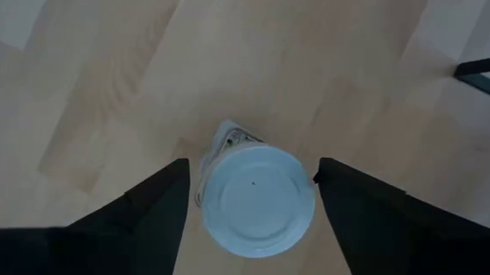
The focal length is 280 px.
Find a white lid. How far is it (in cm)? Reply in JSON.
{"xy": [251, 199], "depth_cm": 10.0}
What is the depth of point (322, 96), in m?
0.213
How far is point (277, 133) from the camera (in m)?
0.213
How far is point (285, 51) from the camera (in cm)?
21.0
